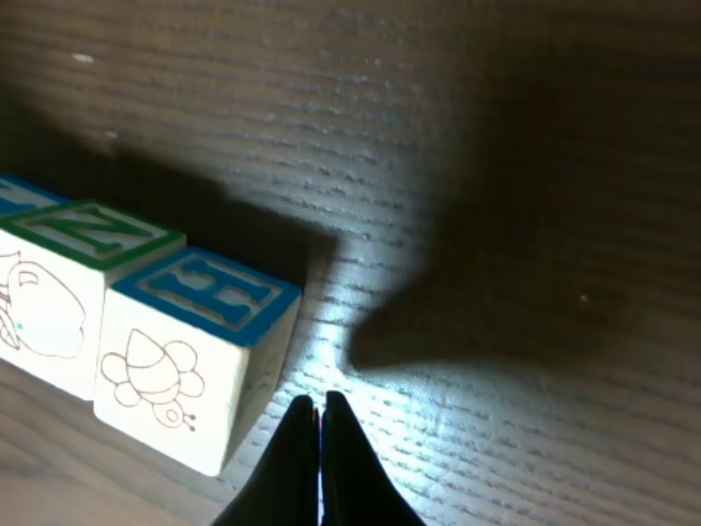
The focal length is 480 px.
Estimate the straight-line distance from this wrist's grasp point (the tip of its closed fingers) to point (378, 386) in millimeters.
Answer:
20

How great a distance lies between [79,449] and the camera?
0.139 meters

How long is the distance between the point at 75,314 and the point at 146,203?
3.2 cm

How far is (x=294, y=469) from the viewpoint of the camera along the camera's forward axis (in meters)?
0.065

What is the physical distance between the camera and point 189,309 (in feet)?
0.278

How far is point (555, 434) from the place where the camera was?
9.9 centimetres

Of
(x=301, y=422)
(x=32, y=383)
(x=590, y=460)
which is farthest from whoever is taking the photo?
(x=32, y=383)

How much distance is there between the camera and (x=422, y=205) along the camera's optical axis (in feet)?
0.303

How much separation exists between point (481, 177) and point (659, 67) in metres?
0.031

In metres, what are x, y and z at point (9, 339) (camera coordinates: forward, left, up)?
(0.093, 0.071, -0.016)

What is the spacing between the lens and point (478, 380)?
0.328ft

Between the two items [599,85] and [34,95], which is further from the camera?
[34,95]

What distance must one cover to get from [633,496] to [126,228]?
119 mm

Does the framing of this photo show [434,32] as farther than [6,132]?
No

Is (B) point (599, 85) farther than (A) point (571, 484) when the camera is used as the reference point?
No

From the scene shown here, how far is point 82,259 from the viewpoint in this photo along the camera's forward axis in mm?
85

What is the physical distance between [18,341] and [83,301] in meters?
0.022

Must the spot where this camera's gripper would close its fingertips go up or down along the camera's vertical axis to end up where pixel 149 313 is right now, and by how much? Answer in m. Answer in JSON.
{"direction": "up", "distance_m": 0.025}

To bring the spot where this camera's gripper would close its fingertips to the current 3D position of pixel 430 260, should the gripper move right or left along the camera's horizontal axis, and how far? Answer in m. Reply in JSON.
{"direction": "right", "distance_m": 0.024}

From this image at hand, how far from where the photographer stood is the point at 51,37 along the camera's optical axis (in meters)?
0.101

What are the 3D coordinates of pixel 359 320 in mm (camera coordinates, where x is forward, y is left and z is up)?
(103, -2, -12)

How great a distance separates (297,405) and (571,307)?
2.12 inches

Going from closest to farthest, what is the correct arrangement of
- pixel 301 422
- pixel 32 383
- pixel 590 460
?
1. pixel 301 422
2. pixel 590 460
3. pixel 32 383

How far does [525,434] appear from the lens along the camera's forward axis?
101 mm

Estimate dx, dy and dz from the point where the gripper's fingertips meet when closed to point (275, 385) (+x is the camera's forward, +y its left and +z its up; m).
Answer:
(0.013, 0.009, 0.007)

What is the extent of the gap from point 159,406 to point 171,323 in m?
0.018

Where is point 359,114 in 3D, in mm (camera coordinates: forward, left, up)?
(91, -2, 28)
